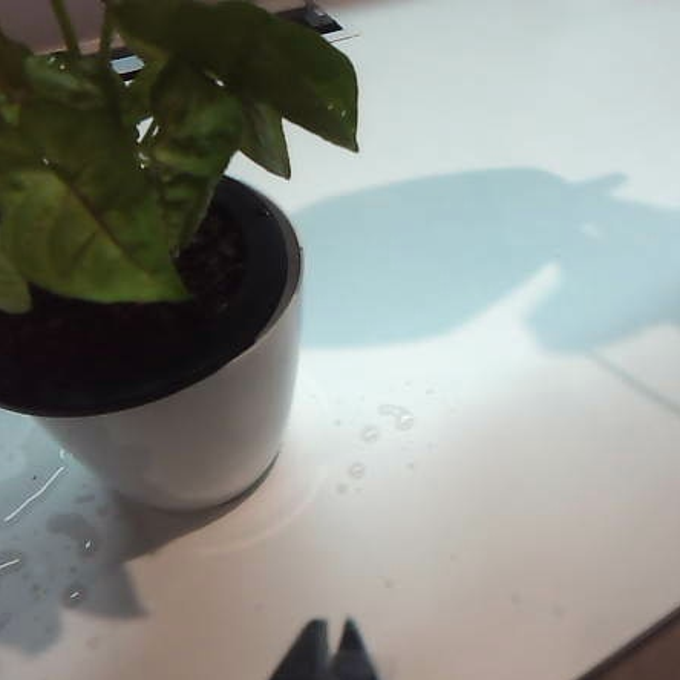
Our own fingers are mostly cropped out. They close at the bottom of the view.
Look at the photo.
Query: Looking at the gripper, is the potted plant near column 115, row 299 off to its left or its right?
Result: Left.
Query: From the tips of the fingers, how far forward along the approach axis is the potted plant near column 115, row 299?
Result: 8.3 centimetres.
